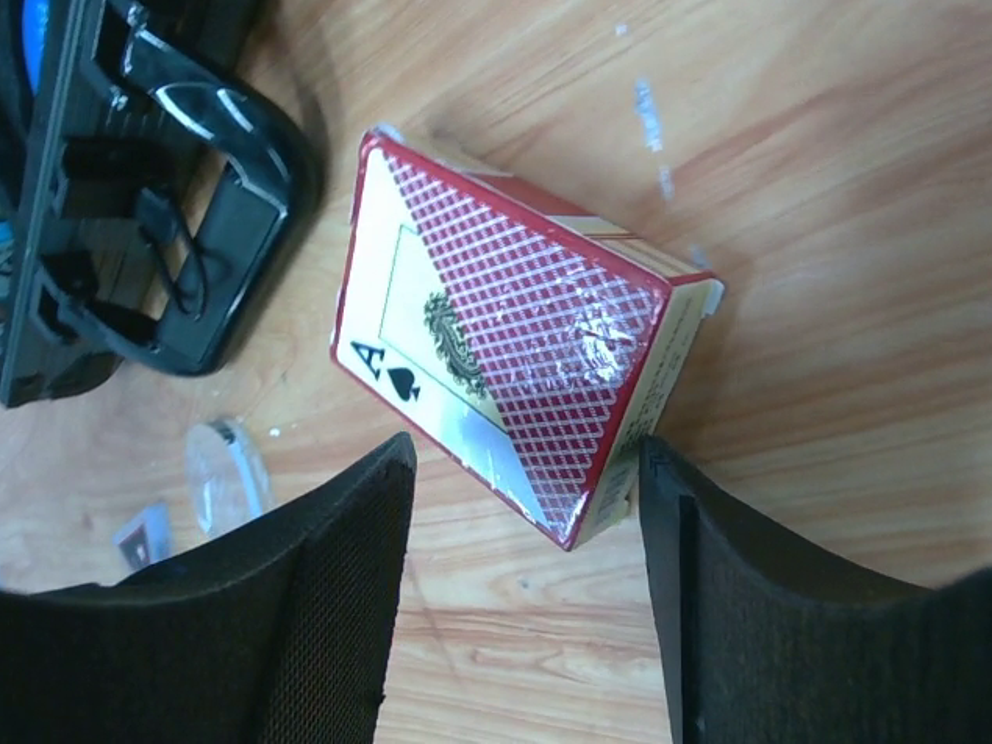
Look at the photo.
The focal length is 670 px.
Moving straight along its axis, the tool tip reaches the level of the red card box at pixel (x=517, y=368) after 1.0 centimetres.
